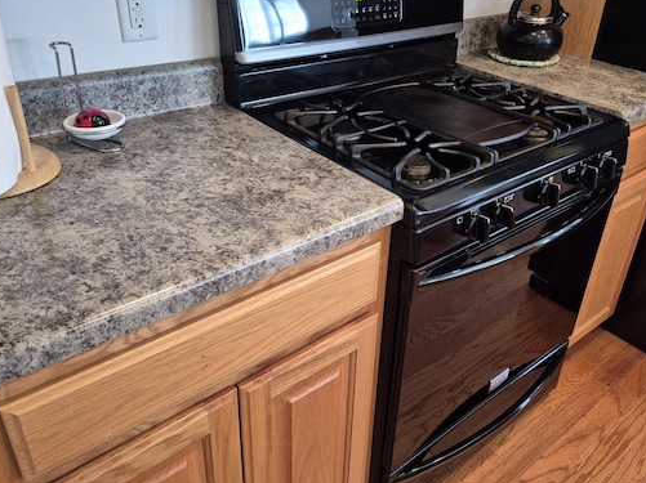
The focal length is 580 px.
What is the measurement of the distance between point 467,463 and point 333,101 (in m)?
1.02

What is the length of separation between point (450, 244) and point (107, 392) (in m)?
0.59

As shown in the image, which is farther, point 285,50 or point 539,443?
point 539,443

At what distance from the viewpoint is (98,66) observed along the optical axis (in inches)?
45.5

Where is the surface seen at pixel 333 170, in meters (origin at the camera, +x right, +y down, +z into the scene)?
(0.02, -0.12, 1.01)

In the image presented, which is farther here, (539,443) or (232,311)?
(539,443)

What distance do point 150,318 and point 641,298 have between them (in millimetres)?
1690

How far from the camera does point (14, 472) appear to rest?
0.71m

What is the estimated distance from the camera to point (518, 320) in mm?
1363

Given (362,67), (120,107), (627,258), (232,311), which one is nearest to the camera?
(232,311)

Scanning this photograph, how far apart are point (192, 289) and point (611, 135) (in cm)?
101

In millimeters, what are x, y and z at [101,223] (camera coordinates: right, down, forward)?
(-317, -26, 849)

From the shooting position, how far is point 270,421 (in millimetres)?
962

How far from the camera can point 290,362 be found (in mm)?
933

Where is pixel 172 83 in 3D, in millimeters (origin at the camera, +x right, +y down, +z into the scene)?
(-317, -334, 1230)

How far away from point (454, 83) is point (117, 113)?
849mm

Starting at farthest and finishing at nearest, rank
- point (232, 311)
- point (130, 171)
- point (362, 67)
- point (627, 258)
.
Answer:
1. point (627, 258)
2. point (362, 67)
3. point (130, 171)
4. point (232, 311)

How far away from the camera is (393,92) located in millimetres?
1435

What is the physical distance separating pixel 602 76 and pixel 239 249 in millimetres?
1276

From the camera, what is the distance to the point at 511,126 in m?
1.23

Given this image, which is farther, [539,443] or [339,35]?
[539,443]

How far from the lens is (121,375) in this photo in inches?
29.0

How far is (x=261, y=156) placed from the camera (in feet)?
3.51
